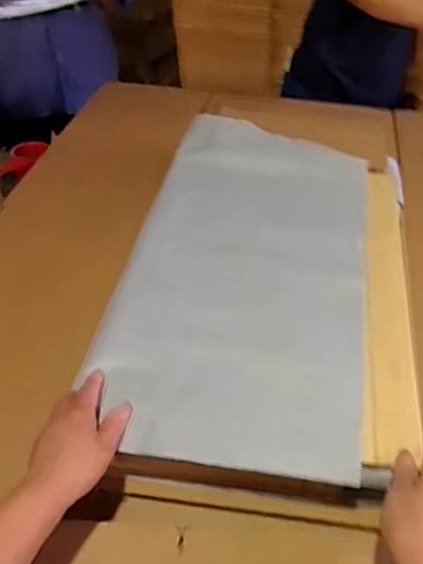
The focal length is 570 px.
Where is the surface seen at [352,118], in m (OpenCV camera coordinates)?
(0.257, -0.296, 1.040)

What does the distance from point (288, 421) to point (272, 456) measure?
0.148ft

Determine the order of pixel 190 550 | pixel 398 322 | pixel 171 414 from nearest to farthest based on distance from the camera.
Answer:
pixel 190 550 → pixel 171 414 → pixel 398 322

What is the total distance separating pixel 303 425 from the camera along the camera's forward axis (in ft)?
1.90

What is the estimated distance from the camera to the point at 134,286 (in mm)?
702

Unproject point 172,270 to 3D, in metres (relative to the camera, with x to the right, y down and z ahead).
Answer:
(-0.048, -0.014, 0.714)

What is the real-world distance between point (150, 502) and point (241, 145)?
549mm

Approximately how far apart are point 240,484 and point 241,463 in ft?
0.10

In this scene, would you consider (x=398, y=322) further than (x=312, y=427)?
Yes

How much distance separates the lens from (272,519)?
21.53 inches

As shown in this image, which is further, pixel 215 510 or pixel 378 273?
pixel 378 273

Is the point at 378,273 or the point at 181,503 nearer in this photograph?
the point at 181,503

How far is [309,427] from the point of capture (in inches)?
22.68

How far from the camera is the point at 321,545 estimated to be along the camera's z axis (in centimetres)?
52.8

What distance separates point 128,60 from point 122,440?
1854mm

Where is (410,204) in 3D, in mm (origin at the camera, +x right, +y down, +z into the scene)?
(336, -130, 952)

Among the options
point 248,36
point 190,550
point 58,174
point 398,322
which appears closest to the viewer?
point 190,550

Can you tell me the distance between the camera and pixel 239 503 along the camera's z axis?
1.834 ft

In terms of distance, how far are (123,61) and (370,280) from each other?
5.526 ft

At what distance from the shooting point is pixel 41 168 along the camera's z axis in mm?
1117

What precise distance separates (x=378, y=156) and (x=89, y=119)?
635mm

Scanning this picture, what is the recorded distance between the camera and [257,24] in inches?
76.36

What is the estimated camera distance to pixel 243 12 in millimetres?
1928
